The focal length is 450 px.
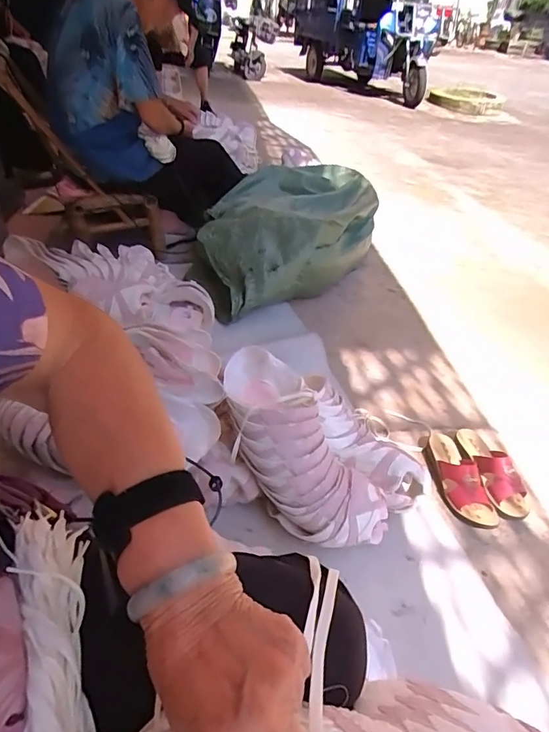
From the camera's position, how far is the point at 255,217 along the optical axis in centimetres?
129.5

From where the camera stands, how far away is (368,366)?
1261mm

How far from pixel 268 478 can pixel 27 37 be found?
2613mm

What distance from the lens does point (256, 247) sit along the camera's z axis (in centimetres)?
127.9

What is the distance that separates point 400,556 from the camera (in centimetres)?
83.2

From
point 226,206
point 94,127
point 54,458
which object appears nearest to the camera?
point 54,458

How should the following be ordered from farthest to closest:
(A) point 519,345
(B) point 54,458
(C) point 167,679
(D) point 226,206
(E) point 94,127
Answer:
(A) point 519,345
(D) point 226,206
(E) point 94,127
(B) point 54,458
(C) point 167,679

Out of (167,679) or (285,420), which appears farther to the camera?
(285,420)

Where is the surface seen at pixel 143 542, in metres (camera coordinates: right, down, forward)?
(-0.076, 0.102, 0.263)

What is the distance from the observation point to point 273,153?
8.768 feet

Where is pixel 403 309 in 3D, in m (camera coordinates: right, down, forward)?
(0.437, -0.191, 1.510)

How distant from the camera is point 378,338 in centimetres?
136.1

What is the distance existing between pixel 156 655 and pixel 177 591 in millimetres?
33

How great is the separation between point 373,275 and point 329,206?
386 millimetres

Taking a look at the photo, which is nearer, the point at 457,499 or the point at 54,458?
the point at 54,458

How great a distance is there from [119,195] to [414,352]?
3.327 feet

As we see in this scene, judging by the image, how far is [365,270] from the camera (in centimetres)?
168.1

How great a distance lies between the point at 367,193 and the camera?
1.479m

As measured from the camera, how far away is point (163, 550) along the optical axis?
26.3 centimetres

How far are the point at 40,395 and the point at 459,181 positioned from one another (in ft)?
8.936

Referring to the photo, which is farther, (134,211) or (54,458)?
(134,211)

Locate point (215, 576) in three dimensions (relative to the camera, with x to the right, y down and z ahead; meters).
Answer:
(-0.034, 0.122, 0.263)

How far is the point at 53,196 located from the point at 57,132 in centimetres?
63.0
